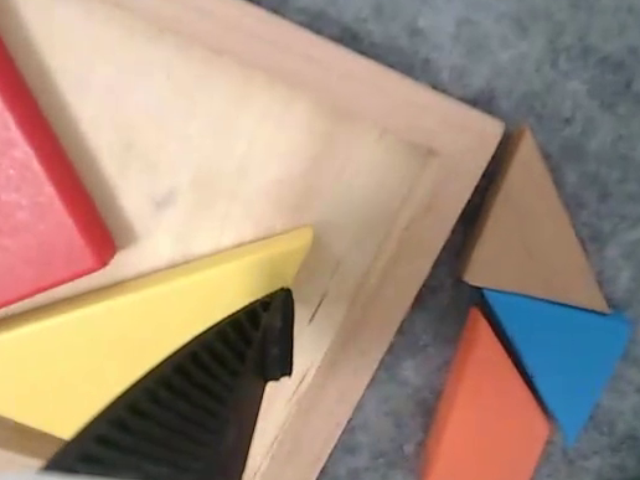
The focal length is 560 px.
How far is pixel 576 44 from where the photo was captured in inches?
4.32

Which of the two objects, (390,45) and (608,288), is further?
(608,288)

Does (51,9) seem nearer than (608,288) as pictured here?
Yes

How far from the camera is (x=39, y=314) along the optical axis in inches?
4.95

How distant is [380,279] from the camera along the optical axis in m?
0.122

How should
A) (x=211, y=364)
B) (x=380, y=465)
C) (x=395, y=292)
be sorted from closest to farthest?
(x=211, y=364) < (x=395, y=292) < (x=380, y=465)

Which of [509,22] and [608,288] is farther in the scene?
[608,288]

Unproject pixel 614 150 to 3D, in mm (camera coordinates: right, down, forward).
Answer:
(62, -19, 118)

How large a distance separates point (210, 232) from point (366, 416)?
2.38 inches

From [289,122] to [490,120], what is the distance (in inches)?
1.55

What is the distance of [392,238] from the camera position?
0.121 metres

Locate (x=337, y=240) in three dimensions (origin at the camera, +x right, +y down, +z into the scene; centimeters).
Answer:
(0.4, 0.0, 12.2)

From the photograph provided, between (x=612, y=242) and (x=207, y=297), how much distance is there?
0.298ft

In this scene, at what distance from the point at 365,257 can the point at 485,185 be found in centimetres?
3.0

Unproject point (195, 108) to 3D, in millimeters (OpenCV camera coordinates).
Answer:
(-25, -26, 111)

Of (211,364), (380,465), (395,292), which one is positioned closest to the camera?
(211,364)

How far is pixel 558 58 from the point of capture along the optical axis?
0.363 feet

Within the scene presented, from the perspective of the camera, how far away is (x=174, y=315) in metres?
0.125

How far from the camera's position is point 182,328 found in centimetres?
12.6

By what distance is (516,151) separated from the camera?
0.112 meters

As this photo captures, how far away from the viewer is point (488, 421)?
131mm

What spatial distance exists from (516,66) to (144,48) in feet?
0.240

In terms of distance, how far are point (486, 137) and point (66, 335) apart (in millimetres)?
99
